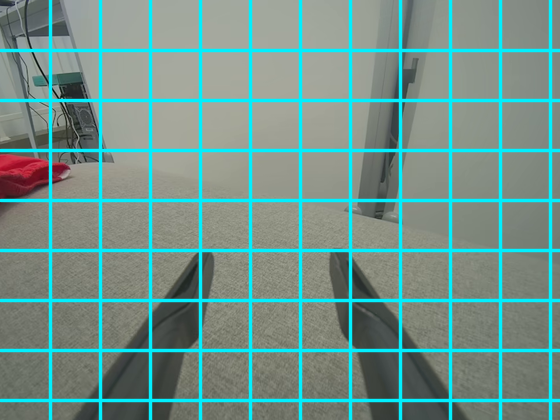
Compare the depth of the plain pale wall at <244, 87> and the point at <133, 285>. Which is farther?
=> The plain pale wall at <244, 87> is farther.
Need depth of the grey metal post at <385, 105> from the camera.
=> I'd estimate 49.4cm.
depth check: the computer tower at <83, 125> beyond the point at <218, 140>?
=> Yes.
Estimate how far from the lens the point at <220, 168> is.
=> 75.7cm or so.
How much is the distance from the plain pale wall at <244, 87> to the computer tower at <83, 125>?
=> approx 132.2cm
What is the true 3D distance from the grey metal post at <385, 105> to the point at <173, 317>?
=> Approximately 50.8cm.
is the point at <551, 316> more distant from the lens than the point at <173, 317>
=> Yes.
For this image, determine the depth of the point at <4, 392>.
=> That's 11.5cm.
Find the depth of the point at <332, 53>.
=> 50.2cm from the camera.
